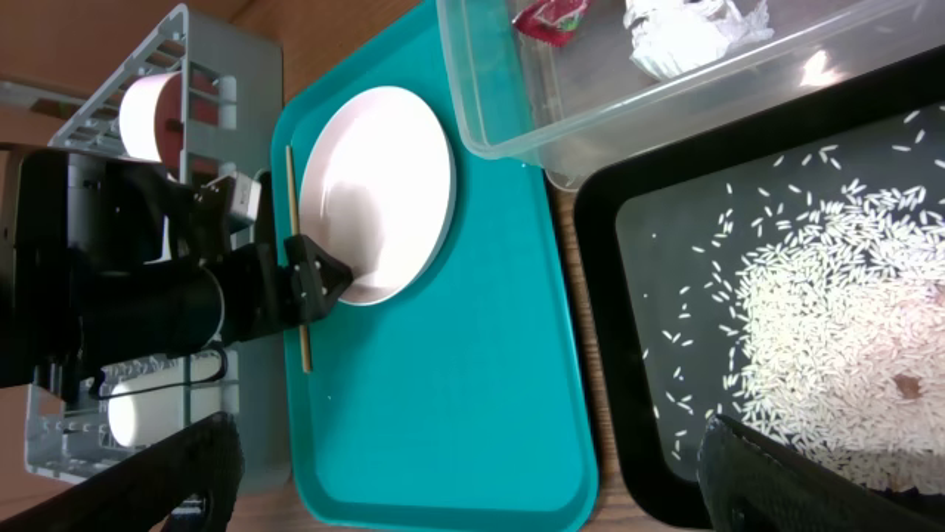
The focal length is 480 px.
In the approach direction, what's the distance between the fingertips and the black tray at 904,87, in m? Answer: 0.146 m
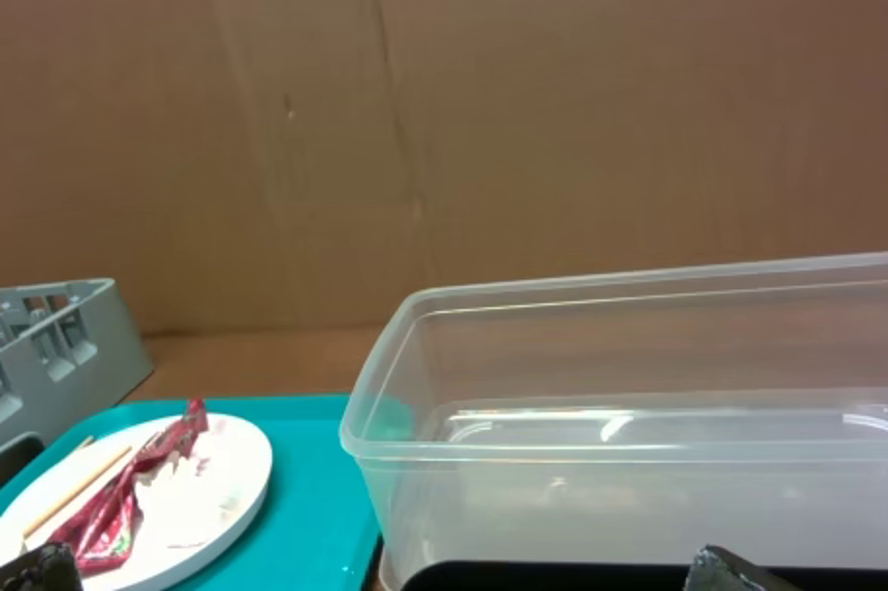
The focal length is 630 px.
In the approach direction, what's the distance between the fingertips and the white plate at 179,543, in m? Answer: 0.229 m
